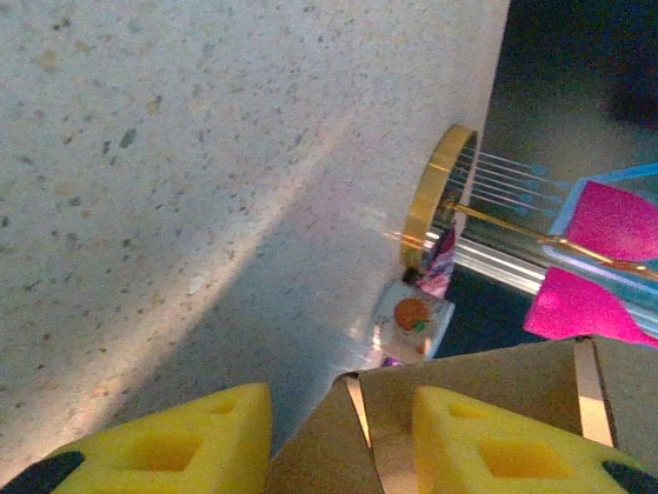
[INFO] the surface at [423, 302] distance from viewpoint: 43.9cm
[INFO] the surface at [419, 405] z distance from camera: 8.5cm
[INFO] the surface at [657, 168] depth: 54.0cm
